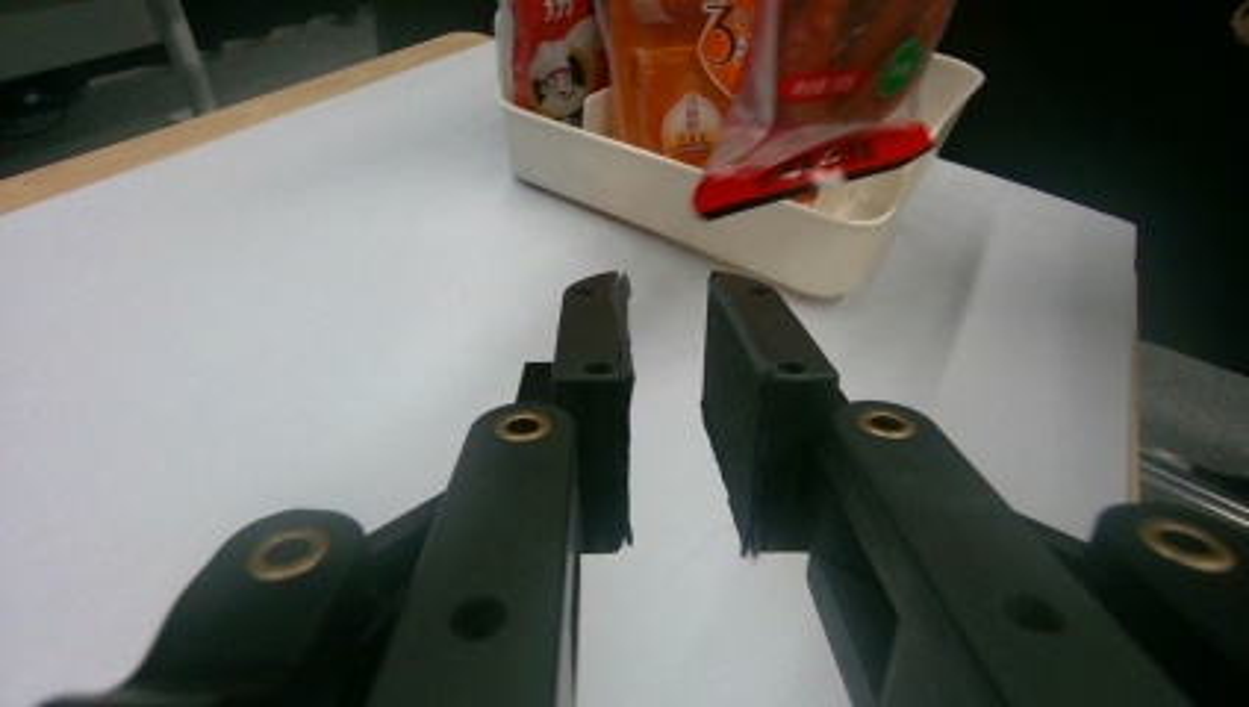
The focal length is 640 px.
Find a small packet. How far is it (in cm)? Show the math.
Pixel: (558, 39)
Edge pixels: (513, 65), (604, 57)
Apparent size = √((604 - 513)² + (65 - 57)²) = 91 px
Real size ≈ 4.8 cm
Distance from the camera = focal length · real size / apparent size = 640 · 4.8 / 91 = 33.8 cm
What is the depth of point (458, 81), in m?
0.489
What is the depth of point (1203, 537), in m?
0.059
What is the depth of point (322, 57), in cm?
210.3
